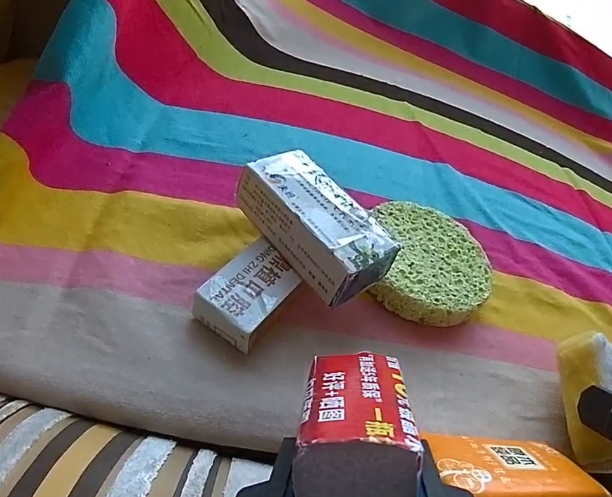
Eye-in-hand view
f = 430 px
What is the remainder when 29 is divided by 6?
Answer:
The remainder is 5.
Tell me if pixel (118, 322) is beyond 8.4cm from the camera.
Answer:
Yes.
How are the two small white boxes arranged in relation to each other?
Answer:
One resting across the other
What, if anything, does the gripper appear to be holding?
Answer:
A block with red printed wrapping
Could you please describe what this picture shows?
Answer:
Several small items, including printed boxes and a round, porous green sponge, are seen on or near a brightly striped cloth, with a red-wrapped object in the foreground.
